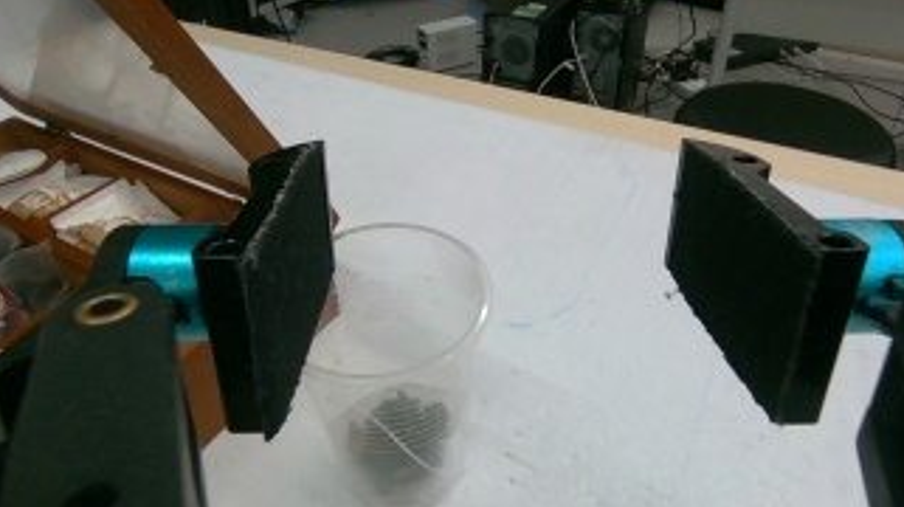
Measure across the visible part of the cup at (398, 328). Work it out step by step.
Actual size ≈ 10.2 cm
Edges: (369, 505), (415, 227)
Apparent size = √((415 - 369)² + (505 - 227)²) = 282 px
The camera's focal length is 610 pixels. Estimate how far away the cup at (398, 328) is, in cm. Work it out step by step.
Depth = focal length × actual size / apparent size = 610 × 10.2 / 282 = 22.1 cm
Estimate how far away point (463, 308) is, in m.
0.22
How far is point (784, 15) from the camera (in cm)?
159.5
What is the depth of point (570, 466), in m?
0.24
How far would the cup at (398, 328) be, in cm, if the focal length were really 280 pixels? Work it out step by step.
Depth = focal length × actual size / apparent size = 280 × 10.2 / 282 = 10.1 cm
